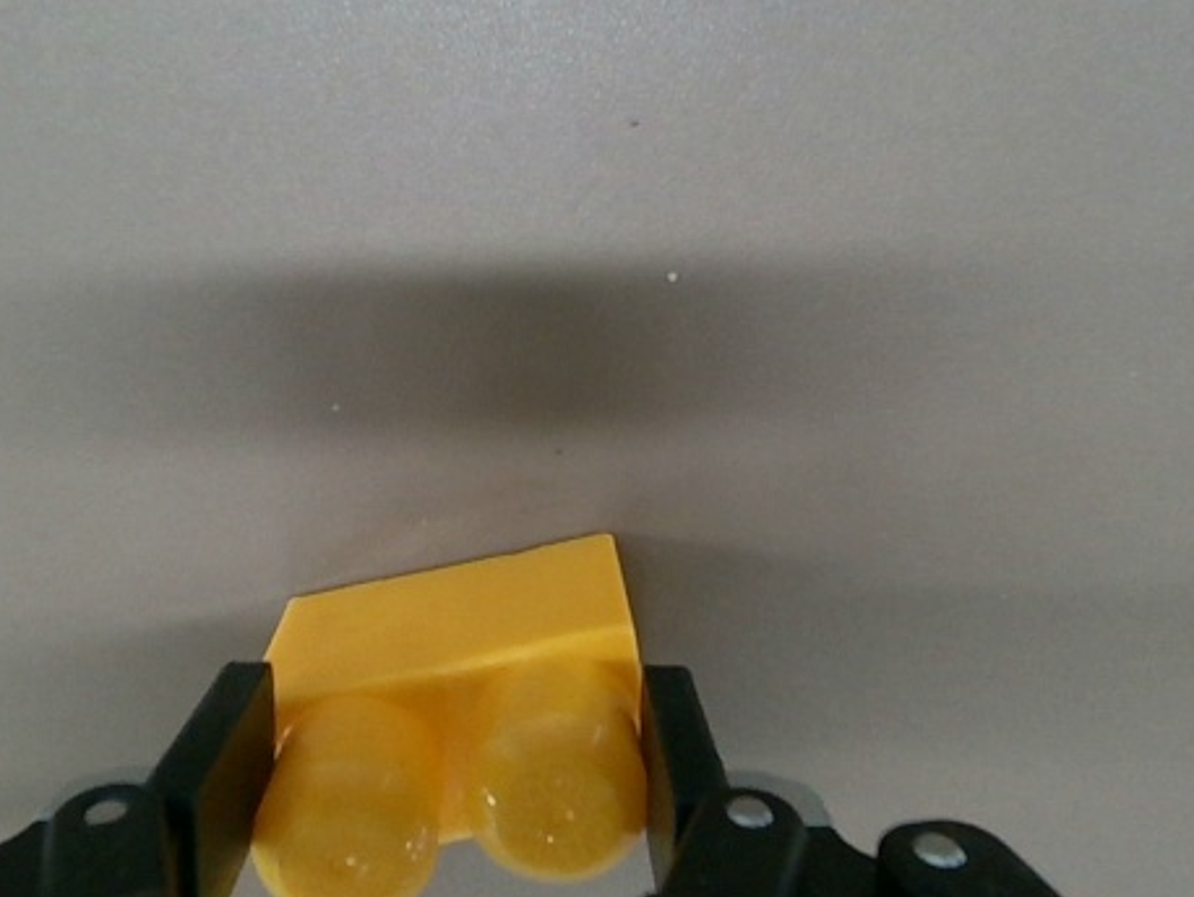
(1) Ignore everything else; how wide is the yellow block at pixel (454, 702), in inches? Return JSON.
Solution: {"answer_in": 2.1}
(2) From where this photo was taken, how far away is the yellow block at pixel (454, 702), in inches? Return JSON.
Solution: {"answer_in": 6.0}
